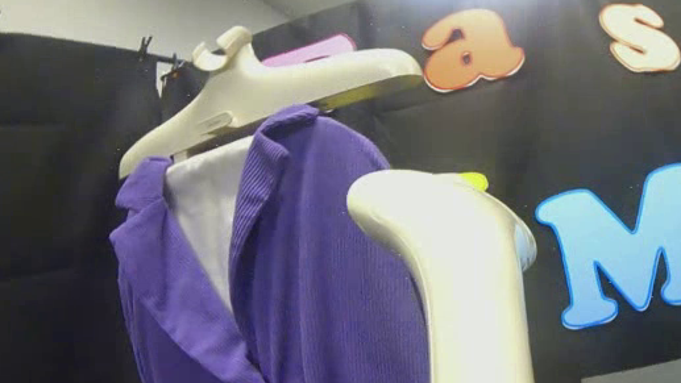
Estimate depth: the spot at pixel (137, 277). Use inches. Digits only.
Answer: 14.6
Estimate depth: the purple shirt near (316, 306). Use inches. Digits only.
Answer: 12.7
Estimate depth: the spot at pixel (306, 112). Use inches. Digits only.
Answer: 14.7
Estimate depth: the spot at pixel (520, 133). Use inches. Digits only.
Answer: 31.7
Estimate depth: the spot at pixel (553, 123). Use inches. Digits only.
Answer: 30.8
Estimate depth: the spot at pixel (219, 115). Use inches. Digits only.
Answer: 17.5
